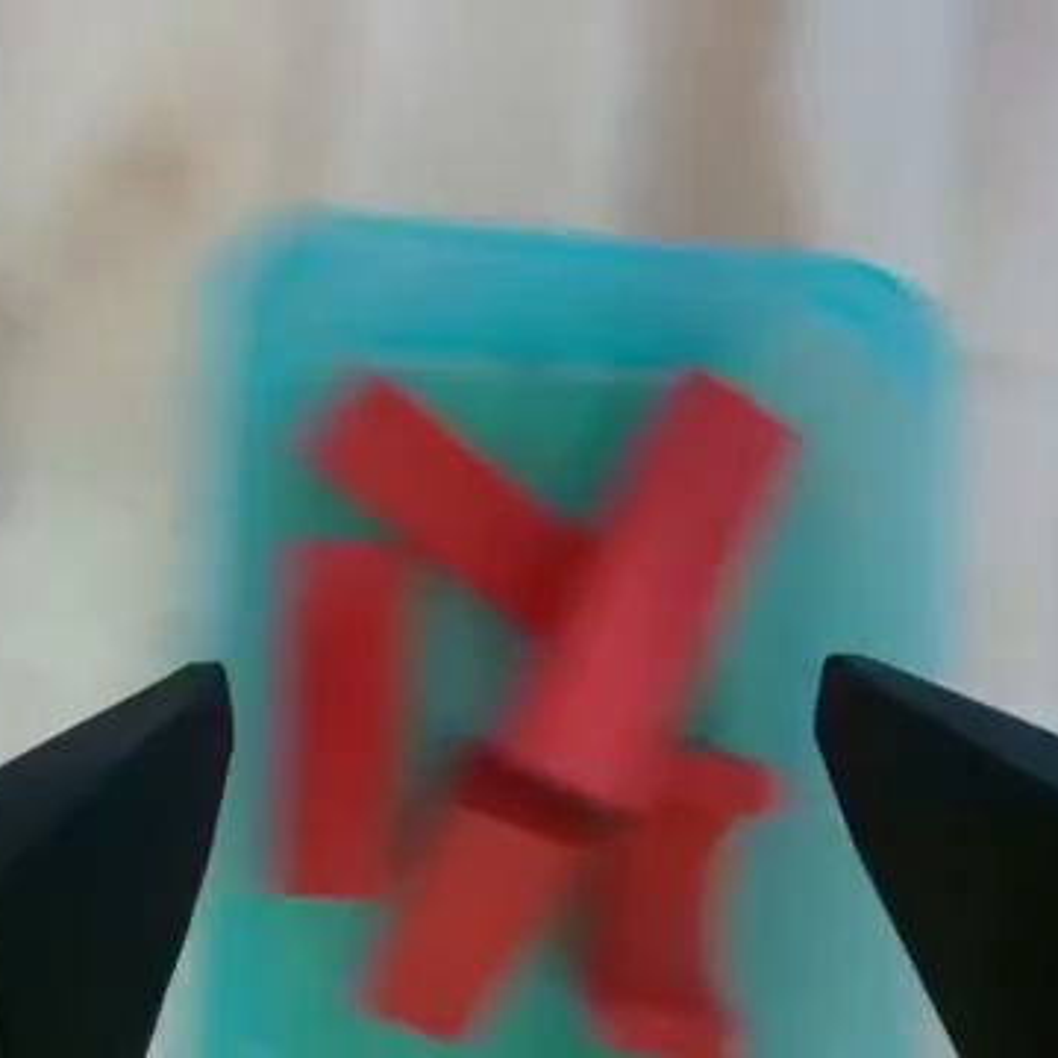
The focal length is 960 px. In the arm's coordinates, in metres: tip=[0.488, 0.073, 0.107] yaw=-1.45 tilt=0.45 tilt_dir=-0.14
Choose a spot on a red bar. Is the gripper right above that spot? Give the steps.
Red bar: pixel (345, 659)
Where the gripper would land: (424, 663)
Error right in the picture ≈ -0.018 m
Error up in the picture ≈ 0.002 m
Picture right, in the arm's axes = (cos(yaw), sin(yaw)) = (cos(-1.45), sin(-1.45)) = (0.121, -0.993)
Picture up, in the arm's axes = (-sin(yaw), cos(yaw)) = (0.993, 0.121)
Move = error right × picture right + error up × picture up = -0.018 × (0.121, -0.993) + 0.002 × (0.993, 0.121) = (0.000, 0.018) m
Target = tip + move = (0.488, 0.073) + (0.000, 0.018) = (0.488, 0.091) m
Distance to move = √(0.000² + 0.018²) = 0.018 m
Lined up (within 0.02 m)? 0.018 < 0.02, so yes
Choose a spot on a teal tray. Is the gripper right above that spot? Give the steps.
Teal tray: pixel (533, 324)
Where the gripper would land: (424, 663)
Error right in the picture ≈ 0.022 m
Error up in the picture ≈ 0.074 m
Picture right, in the arm's axes = (cos(yaw), sin(yaw)) = (cos(-1.45), sin(-1.45)) = (0.121, -0.993)
Picture up, in the arm's axes = (-sin(yaw), cos(yaw)) = (0.993, 0.121)
Move = error right × picture right + error up × picture up = 0.022 × (0.121, -0.993) + 0.074 × (0.993, 0.121) = (0.076, -0.013) m
Target = tip + move = (0.488, 0.073) + (0.076, -0.013) = (0.564, 0.060) m
Distance to move = √(0.076² + (-0.013)²) = 0.077 m
Lined up (within 0.02 m)? 0.077 ≥ 0.02, so no
